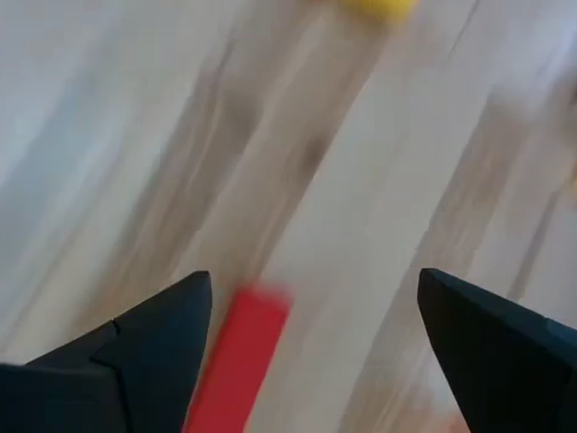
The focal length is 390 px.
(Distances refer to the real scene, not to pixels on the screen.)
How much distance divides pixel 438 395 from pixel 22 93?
1.003 feet

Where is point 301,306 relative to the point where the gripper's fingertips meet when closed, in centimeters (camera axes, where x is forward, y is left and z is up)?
(12.1, 0.0, -3.3)

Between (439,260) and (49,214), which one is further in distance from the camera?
(439,260)

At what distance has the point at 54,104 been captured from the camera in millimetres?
182

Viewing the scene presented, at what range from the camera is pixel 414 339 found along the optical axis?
0.859 ft

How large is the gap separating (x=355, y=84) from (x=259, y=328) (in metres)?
0.156

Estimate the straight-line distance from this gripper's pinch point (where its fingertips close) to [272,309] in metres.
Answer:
0.107

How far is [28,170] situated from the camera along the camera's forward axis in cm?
17.8

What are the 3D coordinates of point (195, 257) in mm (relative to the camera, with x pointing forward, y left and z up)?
(207, 50, -22)

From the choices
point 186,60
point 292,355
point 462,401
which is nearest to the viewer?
point 462,401

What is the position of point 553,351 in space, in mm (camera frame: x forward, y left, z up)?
(62, -42, -22)

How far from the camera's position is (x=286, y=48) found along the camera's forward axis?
22.4 centimetres

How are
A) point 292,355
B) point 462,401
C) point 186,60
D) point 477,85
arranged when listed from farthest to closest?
point 477,85
point 292,355
point 186,60
point 462,401

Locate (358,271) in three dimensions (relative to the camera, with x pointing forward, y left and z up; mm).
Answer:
(245, -44, -34)

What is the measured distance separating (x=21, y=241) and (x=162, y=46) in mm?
118

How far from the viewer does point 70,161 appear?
18.4 cm

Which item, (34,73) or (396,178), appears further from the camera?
(396,178)

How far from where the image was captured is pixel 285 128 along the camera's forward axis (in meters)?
0.225

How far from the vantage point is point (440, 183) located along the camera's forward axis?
0.267 meters

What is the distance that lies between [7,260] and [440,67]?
0.277 metres

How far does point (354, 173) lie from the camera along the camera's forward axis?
0.795 ft

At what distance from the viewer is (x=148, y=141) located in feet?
0.648

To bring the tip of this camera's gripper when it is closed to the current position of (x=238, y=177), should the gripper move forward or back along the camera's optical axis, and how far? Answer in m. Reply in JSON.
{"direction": "forward", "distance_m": 0.106}

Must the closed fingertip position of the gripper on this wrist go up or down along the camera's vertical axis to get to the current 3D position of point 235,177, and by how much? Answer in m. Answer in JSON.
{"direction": "up", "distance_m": 0.042}

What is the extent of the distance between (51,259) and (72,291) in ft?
0.061

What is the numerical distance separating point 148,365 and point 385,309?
0.682 feet

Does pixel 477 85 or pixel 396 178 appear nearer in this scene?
pixel 396 178
